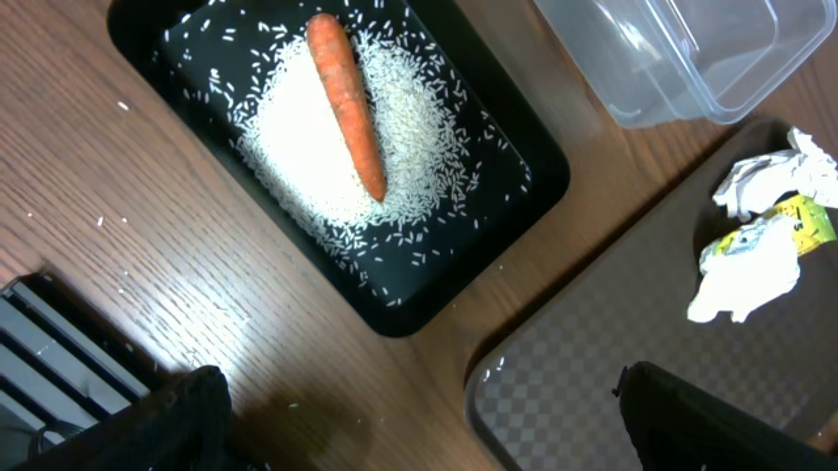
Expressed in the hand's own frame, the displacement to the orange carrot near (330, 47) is two inches to the left, two inches up and nine inches forward.
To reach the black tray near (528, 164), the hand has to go right.
